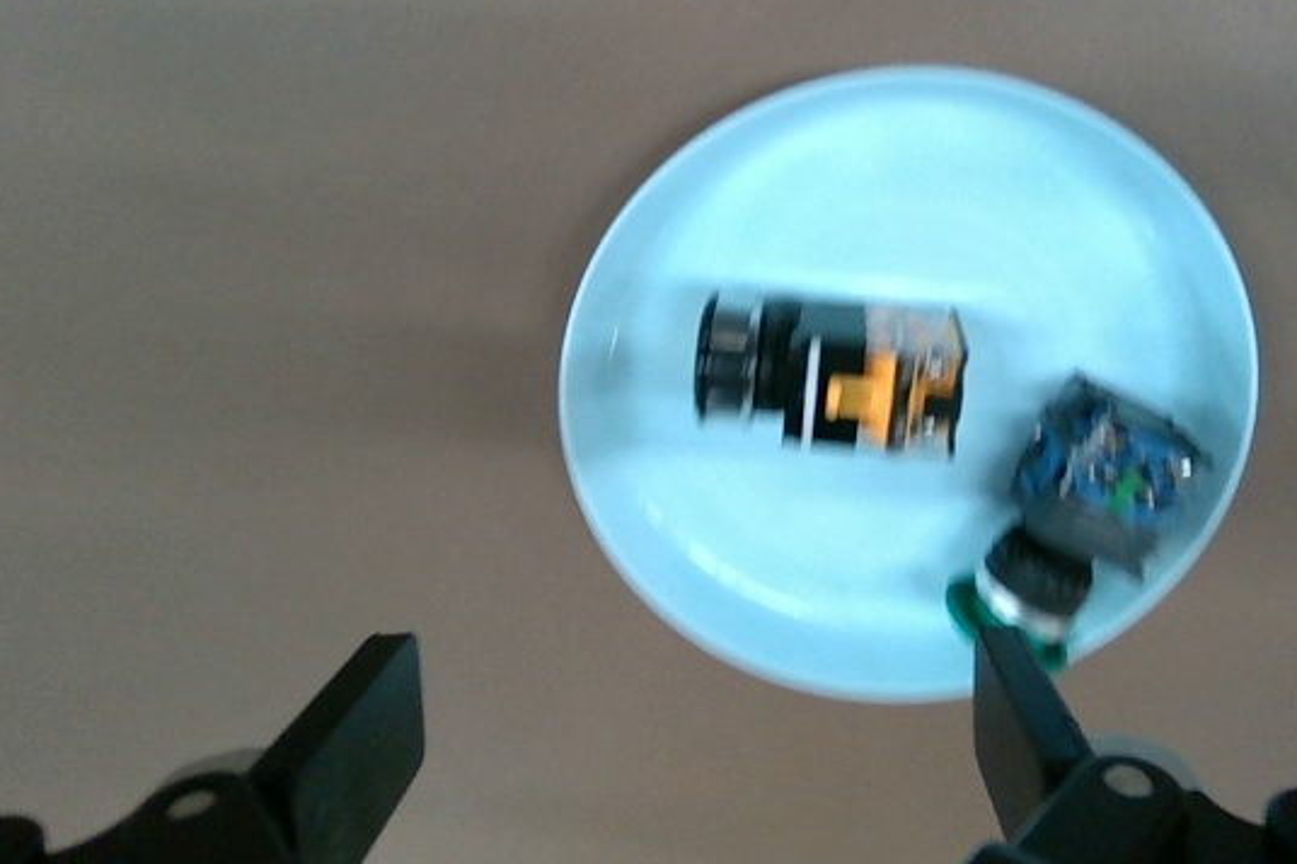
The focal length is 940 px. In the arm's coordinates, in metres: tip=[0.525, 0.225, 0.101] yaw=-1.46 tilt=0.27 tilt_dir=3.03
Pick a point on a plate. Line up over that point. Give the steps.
Plate: at (973, 192)
Where the gripper would land: (740, 430)
Error right in the picture: about 0.061 m
Error up in the picture: about 0.054 m
Picture right, in the arm's axes = (cos(yaw), sin(yaw)) = (cos(-1.46), sin(-1.46)) = (0.111, -0.994)
Picture up, in the arm's axes = (-sin(yaw), cos(yaw)) = (0.994, 0.111)
Move = error right * picture right + error up * picture up = 0.061 * (0.111, -0.994) + 0.054 * (0.994, 0.111) = (0.060, -0.055) m
Goal = tip + move = (0.525, 0.225) + (0.060, -0.055) = (0.585, 0.170) m
Distance to move = sqrt(0.060^2 + (-0.055)^2) = 0.081 m
Lined up before the move (within 0.02 m)? 0.081 >= 0.02, so no
